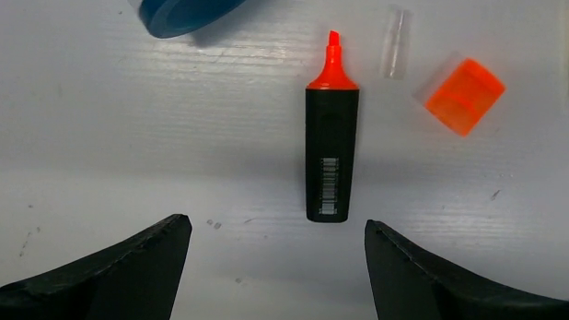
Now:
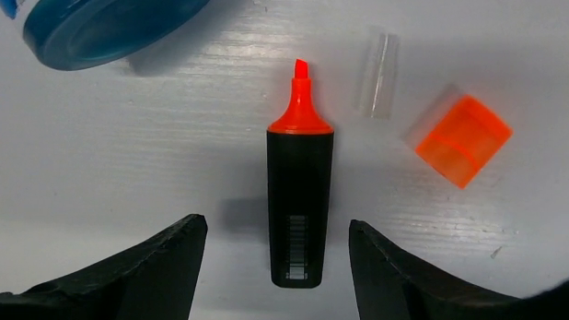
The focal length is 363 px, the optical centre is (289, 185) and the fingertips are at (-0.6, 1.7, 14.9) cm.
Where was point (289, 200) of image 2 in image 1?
[322, 145]
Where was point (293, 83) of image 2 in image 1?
[327, 49]
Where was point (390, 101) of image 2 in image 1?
[405, 65]
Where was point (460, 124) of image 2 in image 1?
[462, 81]
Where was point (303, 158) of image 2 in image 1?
[334, 109]
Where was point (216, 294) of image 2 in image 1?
[259, 232]
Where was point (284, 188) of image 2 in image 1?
[319, 134]
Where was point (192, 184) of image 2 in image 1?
[242, 136]
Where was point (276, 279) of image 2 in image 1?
[310, 215]
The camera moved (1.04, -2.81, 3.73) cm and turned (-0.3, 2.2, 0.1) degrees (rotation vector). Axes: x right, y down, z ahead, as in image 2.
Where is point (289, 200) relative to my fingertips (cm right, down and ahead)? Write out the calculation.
In image 1: (322, 145)
Lens distortion: small
Without the rotation = (322, 145) rotated by (0.3, -2.2, -0.1) degrees = (308, 143)
Disparity in y = 143 - 200 = -57 px
Pixels from centre = 143 - 185 = -42 px
Depth = (focal length * move down - pixels from centre * move ahead) / disparity = (363 * (-2.81) - (-42) * 3.73) / (-57) = (-1020.03 - (-156.66)) / (-57) = -863.37 / (-57) = 15.1 cm
Right of the camera = (x - centre x) * depth / focal length = (289 - 289) * 15.1 / 363 = 0.0 cm
Down from the camera = (y - centre y) * depth / focal length = (200 - 185) * 15.1 / 363 = 0.6 cm
From the fingertips = (right, down, depth) - fingertips = (0.0, 0.6, 15.1) - (-0.6, 1.7, 14.9) = (0.6, -1.1, 0.2) cm
Between the fingers? maybe
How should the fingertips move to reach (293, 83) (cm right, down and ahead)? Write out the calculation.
In image 1: (327, 49)
Lens distortion: small
Without the rotation = (327, 49) rotated by (0.3, -2.2, -0.1) degrees = (313, 47)
Disparity in y = 47 - 83 = -36 px
Pixels from centre = 47 - 185 = -138 px
Depth = (focal length * move down - pixels from centre * move ahead) / disparity = (363 * (-2.81) - (-138) * 3.73) / (-36) = (-1020.03 - (-514.74)) / (-36) = -505.29 / (-36) = 14.0 cm
Right of the camera = (x - centre x) * depth / focal length = (293 - 289) * 14.0 / 363 = 0.2 cm
Down from the camera = (y - centre y) * depth / focal length = (83 - 185) * 14.0 / 363 = -3.9 cm
From the fingertips = (right, down, depth) - fingertips = (0.2, -3.9, 14.0) - (-0.6, 1.7, 14.9) = (0.8, -5.6, -0.9) cm
Between the fingers? no
